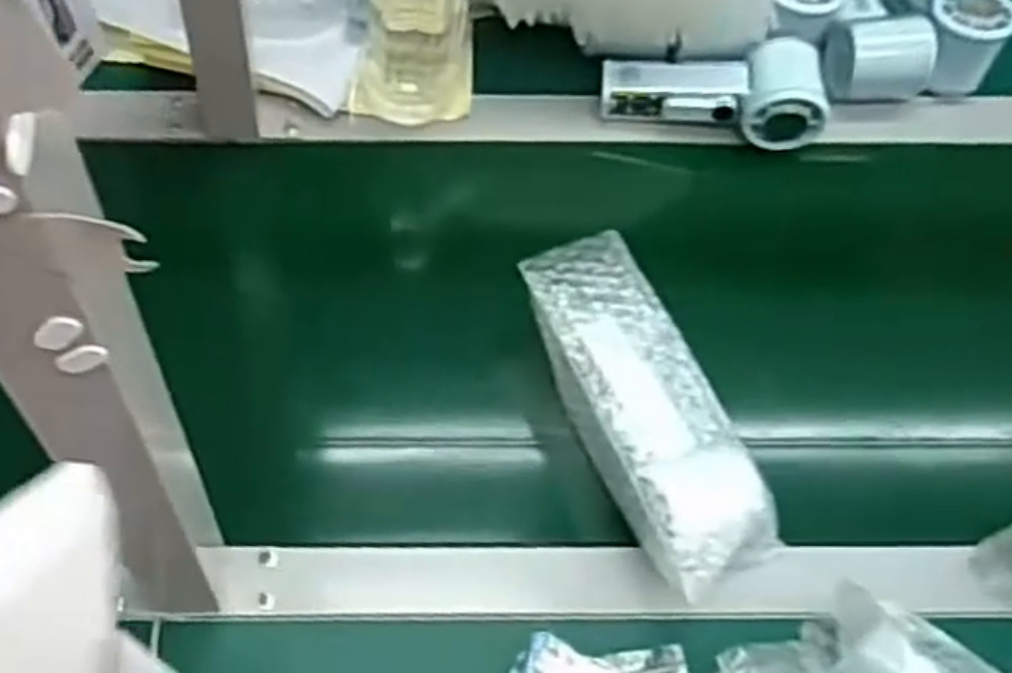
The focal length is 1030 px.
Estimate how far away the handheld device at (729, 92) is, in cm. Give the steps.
Opposite edges: (601, 115), (825, 84)
Actual size: about 16.1 cm
Size in pixels = sqrt((825 - 601)^2 + (115 - 84)^2) = 226 px
Depth = focal length * actual size / size in pixels = 1030 * 16.1 / 226 = 73.4 cm
